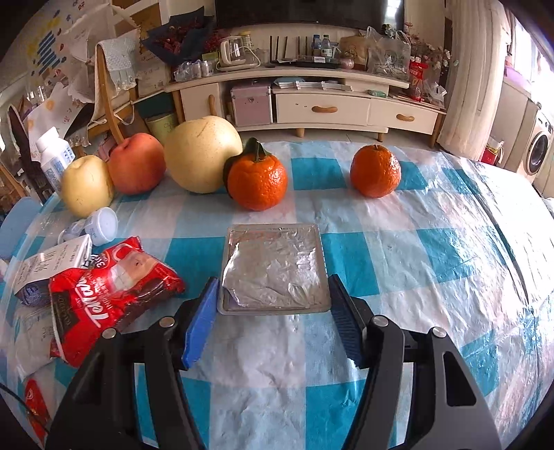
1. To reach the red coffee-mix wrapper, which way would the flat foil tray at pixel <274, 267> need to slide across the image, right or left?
left
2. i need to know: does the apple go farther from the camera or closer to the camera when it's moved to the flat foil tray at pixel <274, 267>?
closer
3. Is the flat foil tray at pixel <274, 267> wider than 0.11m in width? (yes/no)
No
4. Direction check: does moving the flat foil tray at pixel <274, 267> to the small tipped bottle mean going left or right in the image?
left
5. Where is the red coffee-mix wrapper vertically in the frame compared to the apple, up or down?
down
